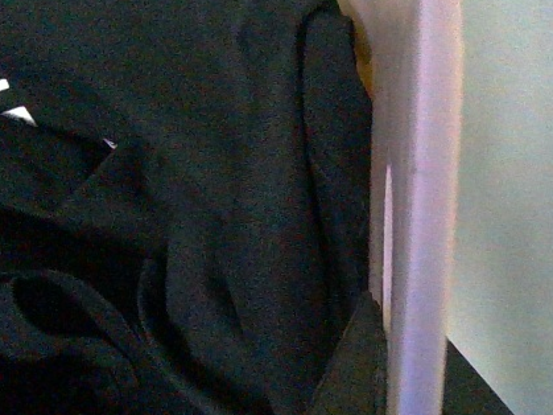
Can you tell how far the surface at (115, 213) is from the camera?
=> 22.1 centimeters
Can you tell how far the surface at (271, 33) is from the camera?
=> 17.1 centimeters
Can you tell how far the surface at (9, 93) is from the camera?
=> 23.4 centimeters
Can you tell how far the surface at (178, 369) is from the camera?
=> 19.9 centimeters
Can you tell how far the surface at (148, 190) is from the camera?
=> 22.0 centimeters
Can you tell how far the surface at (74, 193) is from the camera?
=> 22.5 centimeters
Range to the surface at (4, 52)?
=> 22.2 centimeters
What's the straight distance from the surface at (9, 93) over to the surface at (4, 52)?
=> 1.9 centimeters
